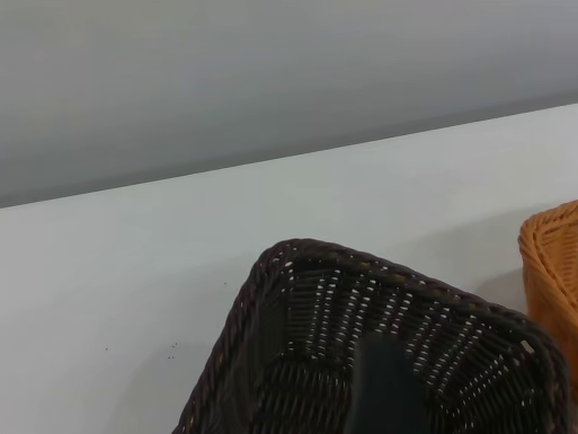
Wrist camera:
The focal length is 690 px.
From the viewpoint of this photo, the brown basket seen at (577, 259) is 547 millimeters away.
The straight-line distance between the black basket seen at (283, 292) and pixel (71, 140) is 295 millimeters.
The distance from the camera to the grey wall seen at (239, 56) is 638 millimeters.
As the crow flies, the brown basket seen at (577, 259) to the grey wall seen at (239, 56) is 337 millimeters.
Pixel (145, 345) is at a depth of 515 millimeters.
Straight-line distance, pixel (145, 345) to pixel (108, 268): 81 millimeters.
